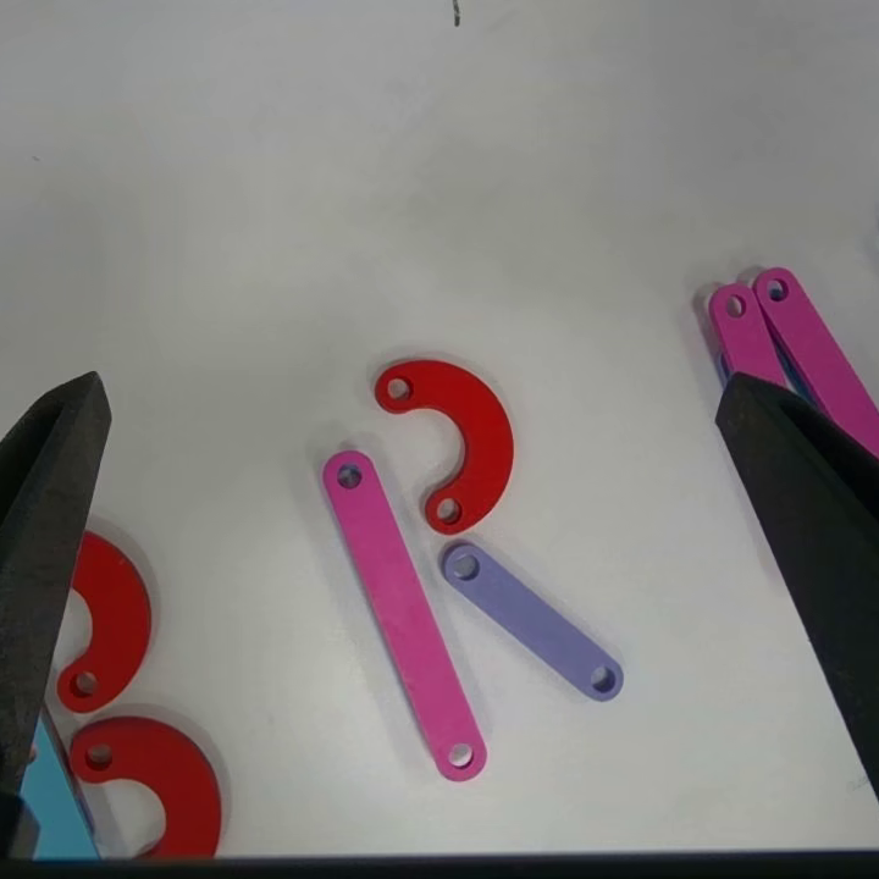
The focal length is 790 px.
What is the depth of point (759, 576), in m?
0.33
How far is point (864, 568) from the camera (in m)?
0.09
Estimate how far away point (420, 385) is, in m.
0.31
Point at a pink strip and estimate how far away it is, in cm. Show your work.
Location: (374, 541)
Edge pixels: (339, 453), (468, 778)
Size in pixels = √((468 − 339)² + (778 − 453)²) = 350 px
Physical size ≈ 13.2 cm
Depth = focal length × physical size ÷ size in pixels = 790 × 13.2 ÷ 350 = 29.8 cm
